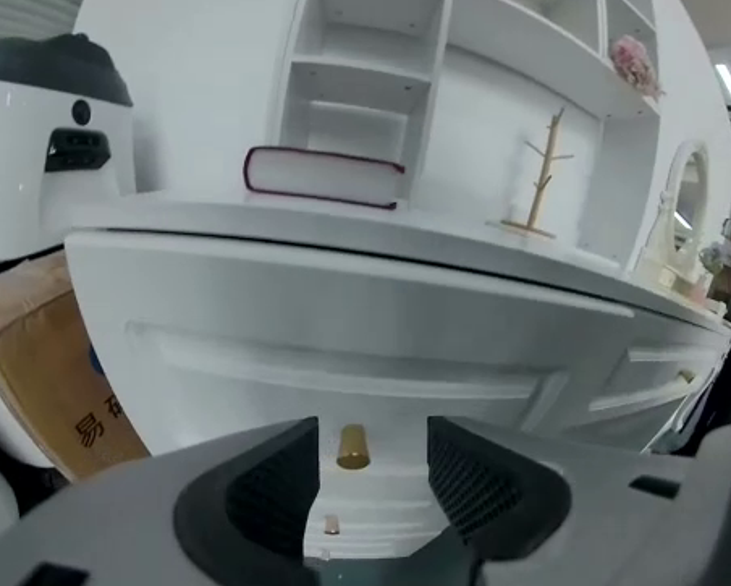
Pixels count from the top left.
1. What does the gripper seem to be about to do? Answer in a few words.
Grab a drawer knob
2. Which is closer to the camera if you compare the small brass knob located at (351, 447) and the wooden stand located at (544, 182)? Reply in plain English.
The small brass knob located at (351, 447) and the wooden stand located at (544, 182) differ in depth, and the closer of them is the small brass knob.
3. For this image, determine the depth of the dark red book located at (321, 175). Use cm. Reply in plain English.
From where the picture was taken, the dark red book located at (321, 175) is about 22.4 cm away.
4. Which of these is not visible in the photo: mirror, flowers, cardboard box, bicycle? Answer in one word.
Bicycle
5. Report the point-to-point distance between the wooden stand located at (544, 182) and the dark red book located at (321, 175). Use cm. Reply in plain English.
The dark red book located at (321, 175) lies at a distance from the wooden stand located at (544, 182) of about 64.1 cm.
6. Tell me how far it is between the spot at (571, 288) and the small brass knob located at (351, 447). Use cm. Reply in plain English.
As the crow flies, the spot at (571, 288) to the small brass knob located at (351, 447) is 16.6 cm.
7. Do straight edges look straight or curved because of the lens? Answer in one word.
Curved
